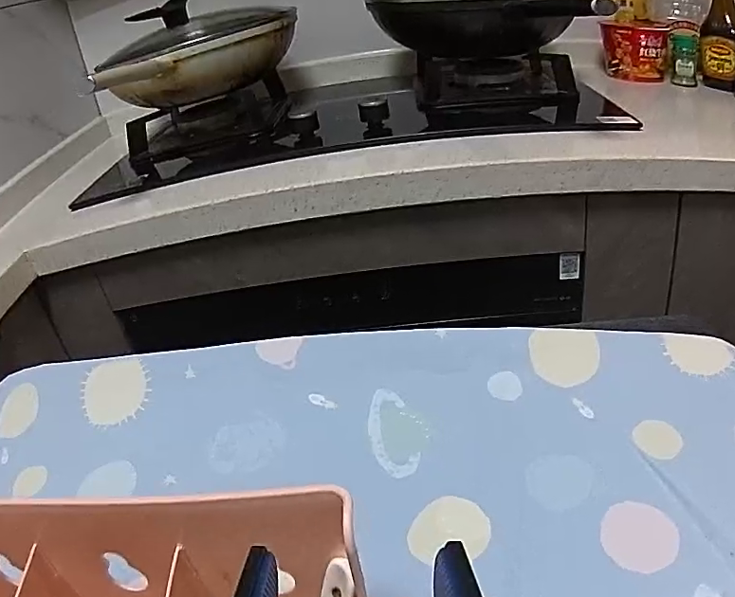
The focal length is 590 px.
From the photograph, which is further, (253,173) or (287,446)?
(253,173)

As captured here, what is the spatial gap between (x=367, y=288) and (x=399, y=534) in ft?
1.383

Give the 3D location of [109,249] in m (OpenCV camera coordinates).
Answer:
(-0.308, -0.069, 0.663)

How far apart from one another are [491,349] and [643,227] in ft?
1.175

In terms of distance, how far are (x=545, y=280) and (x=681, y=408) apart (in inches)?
13.77

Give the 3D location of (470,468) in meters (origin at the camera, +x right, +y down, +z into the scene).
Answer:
(0.063, 0.101, 0.340)

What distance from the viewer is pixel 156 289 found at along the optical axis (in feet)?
2.311

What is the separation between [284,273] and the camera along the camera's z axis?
2.266ft

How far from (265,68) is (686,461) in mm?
775

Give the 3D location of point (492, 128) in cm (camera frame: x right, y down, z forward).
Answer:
(15.2, -21.5, 69.9)

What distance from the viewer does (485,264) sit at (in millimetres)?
683

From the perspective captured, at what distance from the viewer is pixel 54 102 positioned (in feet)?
3.207

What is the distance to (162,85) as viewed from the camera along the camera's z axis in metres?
0.761

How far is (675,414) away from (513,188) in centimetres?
33.3

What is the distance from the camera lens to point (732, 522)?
0.273m

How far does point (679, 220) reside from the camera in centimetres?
63.3

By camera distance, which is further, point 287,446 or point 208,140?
point 208,140

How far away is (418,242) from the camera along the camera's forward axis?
2.189 feet

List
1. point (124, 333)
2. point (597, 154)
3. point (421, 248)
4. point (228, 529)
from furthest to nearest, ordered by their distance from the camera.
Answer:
1. point (124, 333)
2. point (421, 248)
3. point (597, 154)
4. point (228, 529)

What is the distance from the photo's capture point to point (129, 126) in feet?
2.717

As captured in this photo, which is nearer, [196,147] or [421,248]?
[421,248]

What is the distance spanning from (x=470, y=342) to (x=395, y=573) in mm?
181

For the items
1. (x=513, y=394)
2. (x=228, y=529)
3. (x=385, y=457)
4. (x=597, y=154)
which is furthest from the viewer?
(x=597, y=154)
